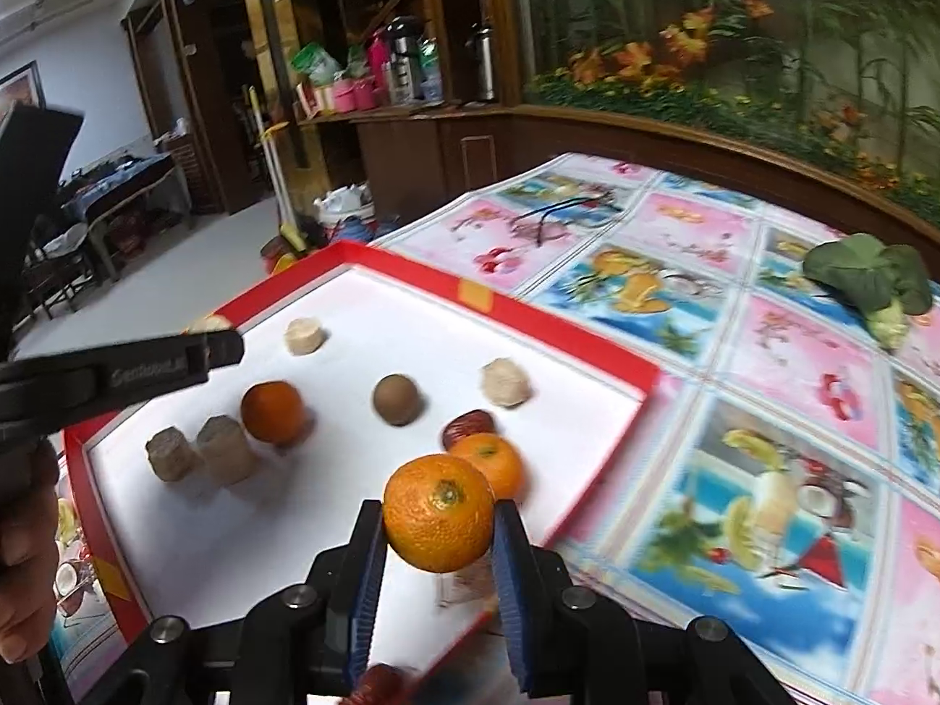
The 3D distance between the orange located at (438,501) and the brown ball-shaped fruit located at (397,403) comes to 11 centimetres.
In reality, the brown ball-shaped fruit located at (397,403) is 2 centimetres wide.
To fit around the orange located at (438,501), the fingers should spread 3 centimetres.
